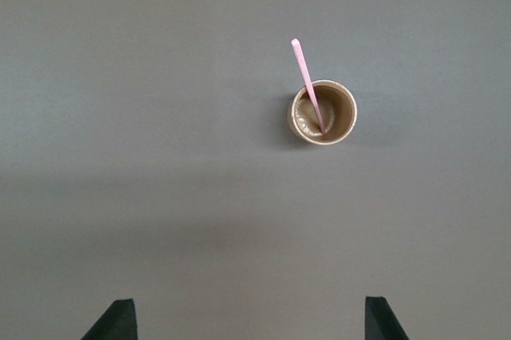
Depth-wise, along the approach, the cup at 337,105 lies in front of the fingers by 37.7 centimetres.
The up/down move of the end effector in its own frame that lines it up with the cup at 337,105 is 9.5 centimetres up.
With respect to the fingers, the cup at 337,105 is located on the right.
